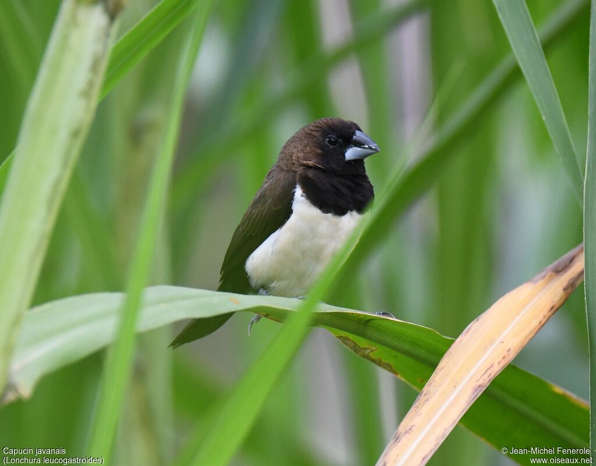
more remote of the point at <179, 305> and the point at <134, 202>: the point at <134, 202>
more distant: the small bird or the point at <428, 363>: the small bird
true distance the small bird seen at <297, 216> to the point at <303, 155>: 24 millimeters
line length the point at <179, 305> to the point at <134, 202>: 107 millimeters
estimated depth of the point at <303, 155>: 377 millimeters
